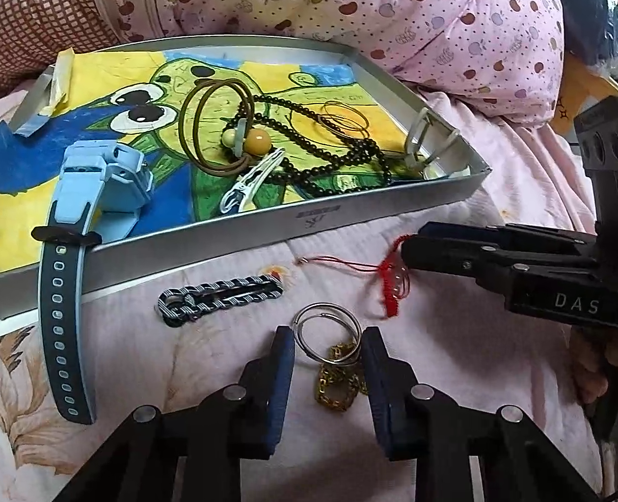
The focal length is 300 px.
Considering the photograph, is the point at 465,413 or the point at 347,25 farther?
the point at 347,25

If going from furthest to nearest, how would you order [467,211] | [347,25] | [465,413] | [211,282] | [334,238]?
[347,25] > [467,211] > [334,238] > [211,282] > [465,413]

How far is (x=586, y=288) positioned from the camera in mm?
77

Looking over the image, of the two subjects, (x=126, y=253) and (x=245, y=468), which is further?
(x=126, y=253)

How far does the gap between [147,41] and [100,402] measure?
0.988 ft

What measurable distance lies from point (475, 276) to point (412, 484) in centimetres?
9.8

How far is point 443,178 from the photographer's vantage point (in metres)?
0.18

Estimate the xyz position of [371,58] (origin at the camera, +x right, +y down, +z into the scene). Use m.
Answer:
(0.075, -0.242, 0.316)

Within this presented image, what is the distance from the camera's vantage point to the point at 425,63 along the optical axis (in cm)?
31.1

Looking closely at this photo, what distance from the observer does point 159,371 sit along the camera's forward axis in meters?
0.10

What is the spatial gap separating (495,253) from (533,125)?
442 mm

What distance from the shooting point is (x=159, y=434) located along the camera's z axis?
6.2cm

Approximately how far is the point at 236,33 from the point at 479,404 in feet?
1.32

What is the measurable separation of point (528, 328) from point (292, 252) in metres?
0.16

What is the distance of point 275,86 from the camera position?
0.26m

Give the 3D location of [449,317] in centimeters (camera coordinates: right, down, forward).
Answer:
(7.5, 3.5, 14.7)

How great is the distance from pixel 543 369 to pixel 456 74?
36.2 centimetres

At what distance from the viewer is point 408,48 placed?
29.3 centimetres

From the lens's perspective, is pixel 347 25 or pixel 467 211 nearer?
pixel 467 211

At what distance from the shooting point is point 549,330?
0.15 metres

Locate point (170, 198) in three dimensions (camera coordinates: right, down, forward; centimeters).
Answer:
(-7.7, -2.9, 15.5)

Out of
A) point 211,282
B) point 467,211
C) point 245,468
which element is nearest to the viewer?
point 245,468

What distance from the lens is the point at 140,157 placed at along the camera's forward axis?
0.11 meters
